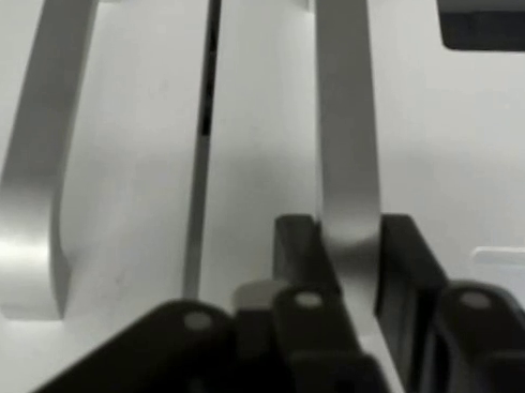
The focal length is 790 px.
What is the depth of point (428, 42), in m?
0.219
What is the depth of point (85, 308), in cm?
17.7
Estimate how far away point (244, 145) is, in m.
0.201
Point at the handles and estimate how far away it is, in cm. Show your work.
Pixel: (346, 79)
Edge pixels: (316, 132), (375, 130)
Apparent size = sqrt((375 - 316)^2 + (132 - 130)^2) = 59 px
Physical size: about 1.3 cm
Depth = focal length * physical size / apparent size = 790 * 1.3 / 59 = 17.4 cm
